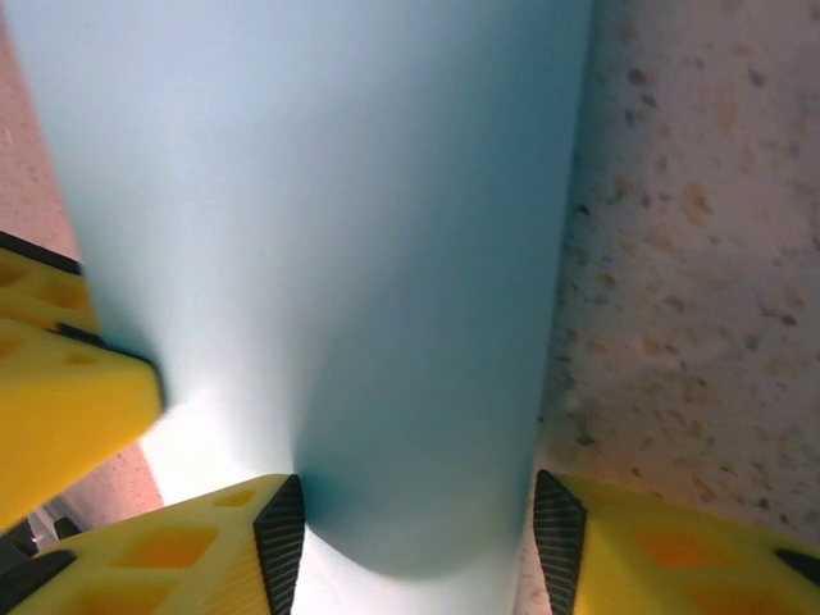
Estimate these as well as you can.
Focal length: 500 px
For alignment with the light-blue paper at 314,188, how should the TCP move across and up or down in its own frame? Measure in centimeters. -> left 1.7 cm, up 5.5 cm
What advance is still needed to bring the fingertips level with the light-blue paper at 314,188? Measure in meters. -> 0.011 m
